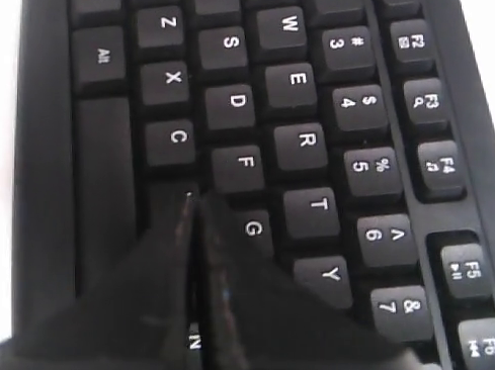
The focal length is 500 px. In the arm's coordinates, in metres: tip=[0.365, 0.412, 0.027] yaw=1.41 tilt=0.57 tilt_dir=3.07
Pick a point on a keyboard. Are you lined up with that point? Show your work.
Keyboard: at (231, 45)
Going straight down, the gripper lands at: (197, 251)
Offset right in the image ≈ 0.009 m
Offset up in the image ≈ 0.062 m
Image right, in the arm's axes = (cos(yaw), sin(yaw)) = (cos(1.41), sin(1.41)) = (0.160, 0.987)
Image up, in the arm's axes = (-sin(yaw), cos(yaw)) = (-0.987, 0.160)
Move = offset right × image right + offset up × image up = 0.009 × (0.160, 0.987) + 0.062 × (-0.987, 0.160) = (-0.060, 0.019) m
Target = tip + move = (0.365, 0.412) + (-0.060, 0.019) = (0.305, 0.431) m
Distance to move = √((-0.060)² + 0.019²) = 0.063 m
Lined up (within 0.02 m)? 0.063 ≥ 0.02, so no
